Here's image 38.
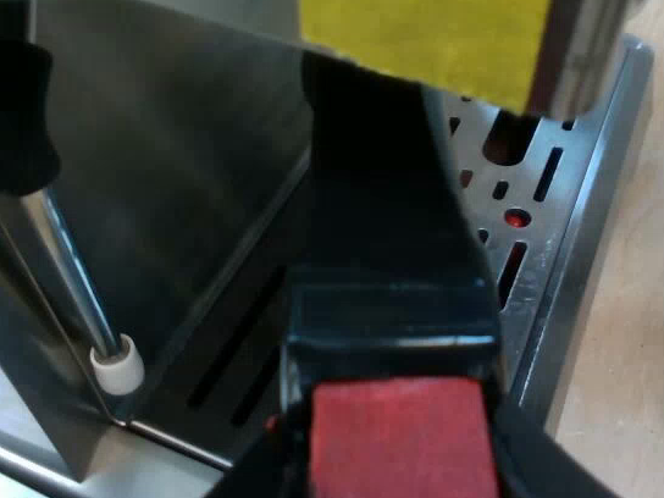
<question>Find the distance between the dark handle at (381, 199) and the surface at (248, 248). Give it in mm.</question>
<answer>191</answer>
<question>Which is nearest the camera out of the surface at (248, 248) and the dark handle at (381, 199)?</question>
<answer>dark handle at (381, 199)</answer>
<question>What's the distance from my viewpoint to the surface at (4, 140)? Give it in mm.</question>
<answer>142</answer>
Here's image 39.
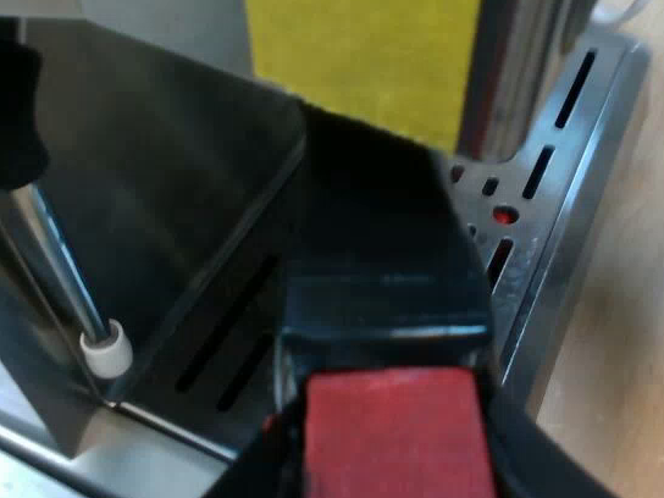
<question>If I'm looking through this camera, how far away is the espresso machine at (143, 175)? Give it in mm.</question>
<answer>221</answer>
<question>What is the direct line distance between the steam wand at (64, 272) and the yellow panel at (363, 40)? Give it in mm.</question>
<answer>140</answer>
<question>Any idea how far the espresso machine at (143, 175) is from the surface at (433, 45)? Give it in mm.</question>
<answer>165</answer>
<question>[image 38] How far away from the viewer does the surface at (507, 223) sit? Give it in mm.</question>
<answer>295</answer>
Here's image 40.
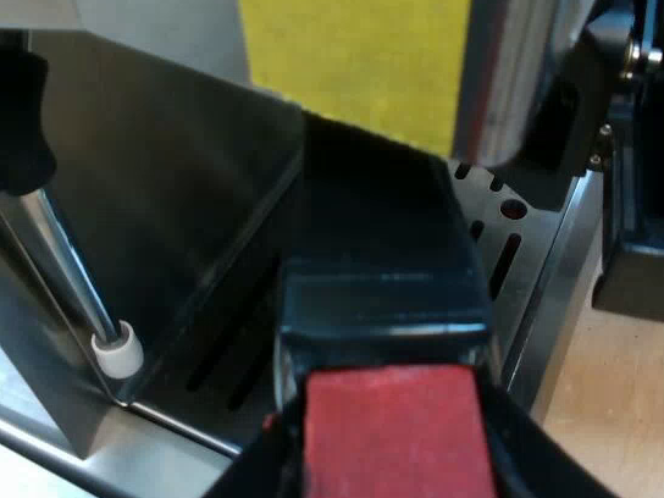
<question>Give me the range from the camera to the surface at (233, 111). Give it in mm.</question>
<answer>258</answer>
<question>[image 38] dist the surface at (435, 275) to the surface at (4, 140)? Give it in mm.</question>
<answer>94</answer>
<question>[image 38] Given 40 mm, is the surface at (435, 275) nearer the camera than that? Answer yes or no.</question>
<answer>no</answer>
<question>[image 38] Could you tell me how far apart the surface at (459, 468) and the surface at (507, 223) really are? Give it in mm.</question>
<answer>227</answer>
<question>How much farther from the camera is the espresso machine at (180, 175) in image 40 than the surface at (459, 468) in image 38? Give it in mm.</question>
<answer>161</answer>
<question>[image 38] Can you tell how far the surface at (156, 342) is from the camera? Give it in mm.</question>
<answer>243</answer>
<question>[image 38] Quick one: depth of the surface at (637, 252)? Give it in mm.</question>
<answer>362</answer>
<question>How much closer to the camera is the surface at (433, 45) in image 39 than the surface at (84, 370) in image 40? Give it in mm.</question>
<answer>157</answer>
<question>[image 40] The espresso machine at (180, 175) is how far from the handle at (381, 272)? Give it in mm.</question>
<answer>165</answer>
